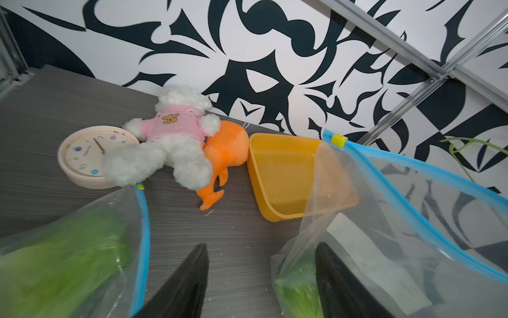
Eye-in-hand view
the round clock at (83, 148) lateral side vs the fingertips ... left
the round clock at (83, 148) forward separation from fingertips along the gripper's axis (cm) ... 23.5
jaw tip to the white plush bear at (175, 133) distance (cm) ... 34.4
